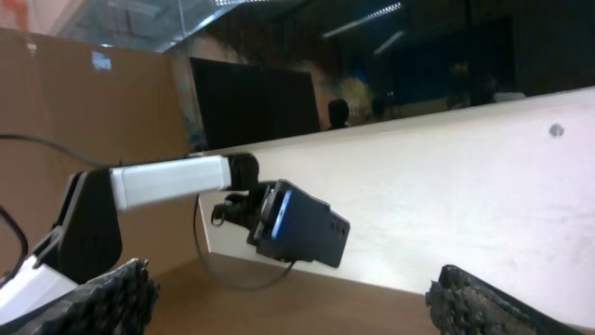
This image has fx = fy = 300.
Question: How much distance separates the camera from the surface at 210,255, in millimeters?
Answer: approximately 1121 millimeters

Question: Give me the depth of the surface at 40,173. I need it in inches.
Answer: approximately 31 inches

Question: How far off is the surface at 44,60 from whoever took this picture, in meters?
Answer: approximately 0.83 meters

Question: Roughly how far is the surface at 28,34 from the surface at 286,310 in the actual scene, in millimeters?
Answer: approximately 992 millimeters

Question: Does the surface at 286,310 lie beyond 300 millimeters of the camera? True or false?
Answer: true

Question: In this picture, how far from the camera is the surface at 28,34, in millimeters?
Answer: approximately 814 millimeters

